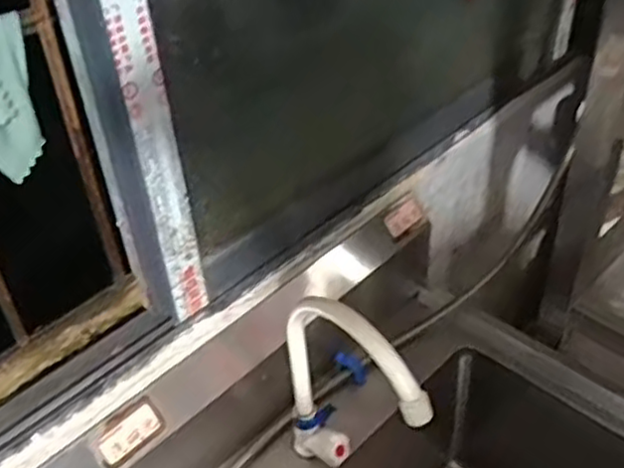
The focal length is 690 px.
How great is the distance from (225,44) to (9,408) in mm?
460

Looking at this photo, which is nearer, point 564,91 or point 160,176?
point 160,176

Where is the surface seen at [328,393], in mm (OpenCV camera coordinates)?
(21, 207, 901)

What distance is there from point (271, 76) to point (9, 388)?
0.473 meters

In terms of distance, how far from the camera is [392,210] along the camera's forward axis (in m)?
0.946

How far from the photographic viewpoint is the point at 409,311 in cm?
103.5

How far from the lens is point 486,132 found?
3.572 feet

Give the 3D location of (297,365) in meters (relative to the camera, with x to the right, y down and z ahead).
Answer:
(-0.016, 0.141, 0.748)

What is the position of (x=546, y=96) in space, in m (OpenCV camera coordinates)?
(0.392, -0.230, 1.167)

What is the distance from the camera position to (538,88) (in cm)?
113.4

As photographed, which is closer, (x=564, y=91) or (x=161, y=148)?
(x=161, y=148)

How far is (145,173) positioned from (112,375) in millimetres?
225

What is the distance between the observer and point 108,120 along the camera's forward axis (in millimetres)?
614

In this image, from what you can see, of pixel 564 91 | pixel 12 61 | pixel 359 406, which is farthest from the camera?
pixel 564 91

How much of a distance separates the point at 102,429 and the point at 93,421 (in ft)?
0.044

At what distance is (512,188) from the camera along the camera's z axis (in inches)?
48.31

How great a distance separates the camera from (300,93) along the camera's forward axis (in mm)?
901

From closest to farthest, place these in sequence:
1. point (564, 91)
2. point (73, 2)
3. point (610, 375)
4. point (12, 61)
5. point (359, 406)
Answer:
1. point (73, 2)
2. point (12, 61)
3. point (359, 406)
4. point (610, 375)
5. point (564, 91)

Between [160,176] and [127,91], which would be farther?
[160,176]

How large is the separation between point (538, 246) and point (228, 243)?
817mm

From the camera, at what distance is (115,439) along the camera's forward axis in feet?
2.270

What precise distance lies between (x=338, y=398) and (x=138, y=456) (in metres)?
0.282

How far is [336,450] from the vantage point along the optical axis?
788 millimetres
